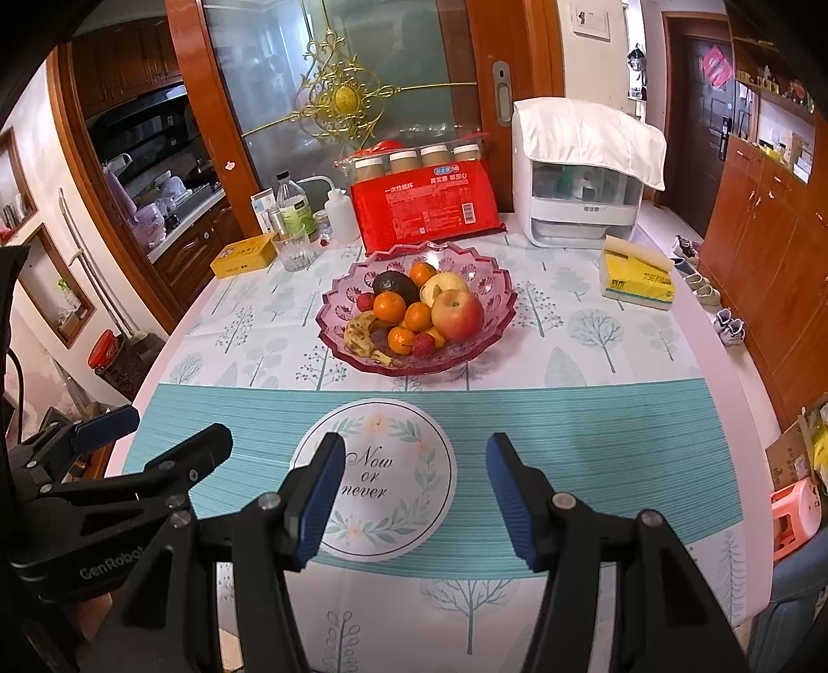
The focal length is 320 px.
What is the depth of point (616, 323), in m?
0.43
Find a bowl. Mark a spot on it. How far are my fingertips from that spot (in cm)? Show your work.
Where the fingertips would meet: at (417, 443), depth ≈ 12.9 cm
Bowl: at (490, 281), depth ≈ 45.3 cm
Forward = object depth - fingertip depth = 45.3 - 12.9 = 32.4 cm
Right of the fingertips ≈ 11.1 cm
Down from the fingertips ≈ -14.8 cm
Straight-line distance = √(forward² + right² + down²) = √(32.4² + 11.1² + (-14.8)²) = 37.3 cm
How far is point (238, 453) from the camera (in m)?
0.38
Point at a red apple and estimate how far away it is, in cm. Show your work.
Pixel: (455, 311)
Edge pixels: (431, 315), (483, 315)
Size in pixels = 483 - 431 = 52 px
True size ≈ 6.6 cm
Depth = focal length × true size / size in pixels = 320 × 6.6 / 52 = 40.6 cm
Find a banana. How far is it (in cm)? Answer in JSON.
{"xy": [360, 325], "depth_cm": 41.2}
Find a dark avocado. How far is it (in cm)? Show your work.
Pixel: (389, 281)
Edge pixels: (374, 279), (419, 294)
Size in pixels = √((419 - 374)² + (294 - 279)²) = 47 px
True size ≈ 7.2 cm
Depth = focal length × true size / size in pixels = 320 × 7.2 / 47 = 49.0 cm
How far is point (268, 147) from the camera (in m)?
0.63
